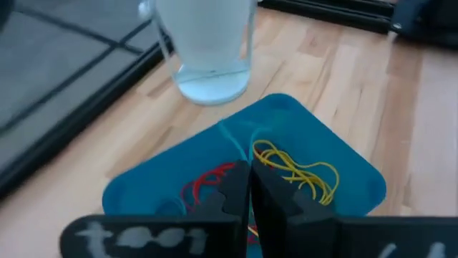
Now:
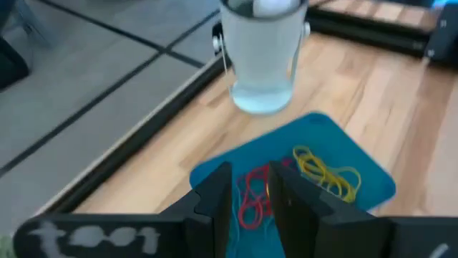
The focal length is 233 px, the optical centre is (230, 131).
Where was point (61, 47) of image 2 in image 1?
out of view
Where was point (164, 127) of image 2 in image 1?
[89, 127]
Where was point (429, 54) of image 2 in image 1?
[395, 28]
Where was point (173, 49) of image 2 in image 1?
[127, 42]
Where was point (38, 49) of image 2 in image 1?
out of view
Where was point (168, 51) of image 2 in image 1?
[122, 45]
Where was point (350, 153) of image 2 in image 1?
[323, 142]
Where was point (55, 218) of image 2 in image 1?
on the gripper
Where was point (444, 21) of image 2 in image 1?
out of view
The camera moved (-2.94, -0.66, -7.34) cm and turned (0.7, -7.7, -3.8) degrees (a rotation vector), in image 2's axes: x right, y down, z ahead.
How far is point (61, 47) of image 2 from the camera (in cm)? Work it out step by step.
Match in image 1: out of view, so can't triangulate
Depth by eye ≈ 236.9 cm
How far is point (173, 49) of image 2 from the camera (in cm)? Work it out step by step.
Match in image 1: (127, 42)
Lens distortion: small
Without the rotation = (127, 42) rotated by (-0.7, 7.7, 3.8) degrees = (168, 44)
Disparity in x = 168 - 173 = -5 px, too small to triangulate
Depth by eye ≈ 210.1 cm
